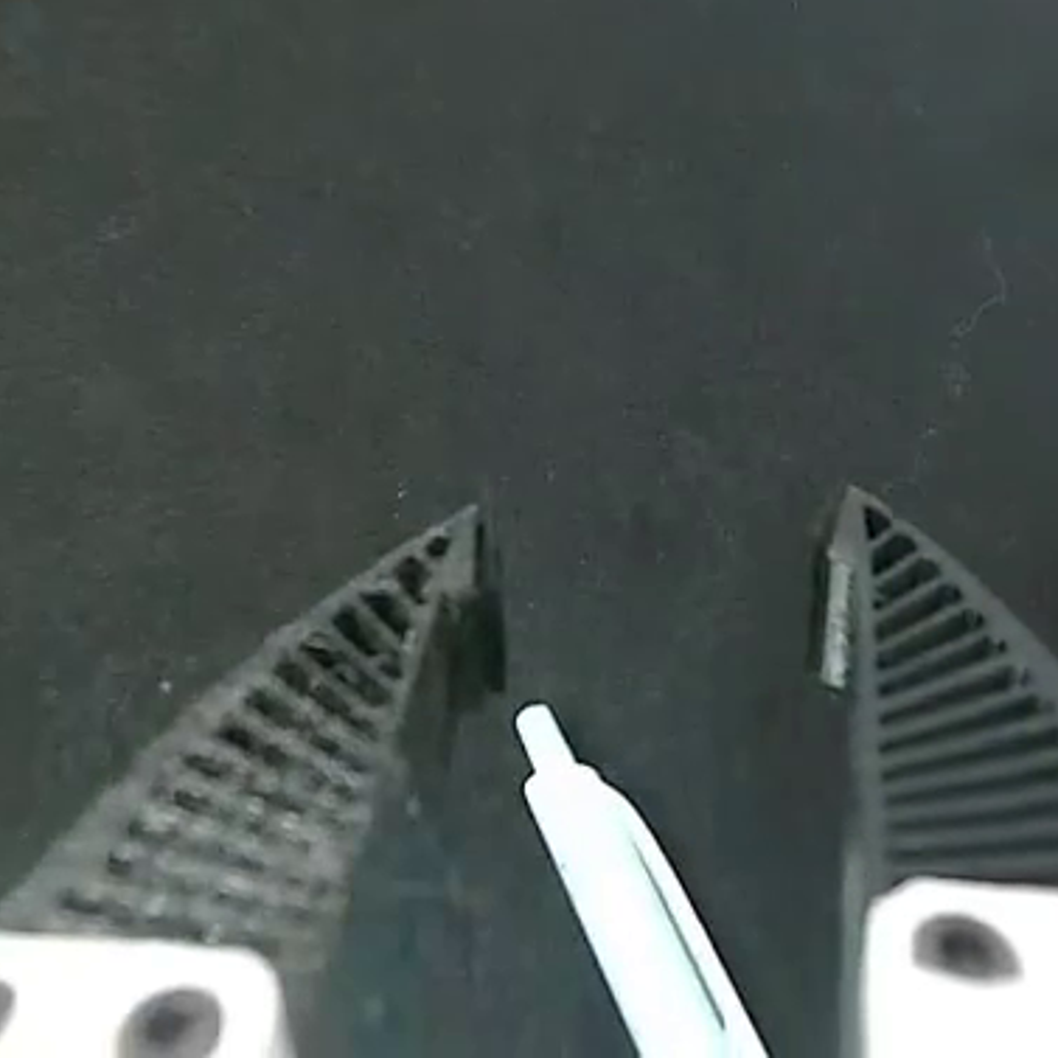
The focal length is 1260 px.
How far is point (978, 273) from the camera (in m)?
0.253
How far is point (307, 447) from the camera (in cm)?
23.2
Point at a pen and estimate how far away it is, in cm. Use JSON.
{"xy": [610, 862], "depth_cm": 18.5}
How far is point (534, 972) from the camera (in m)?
0.177
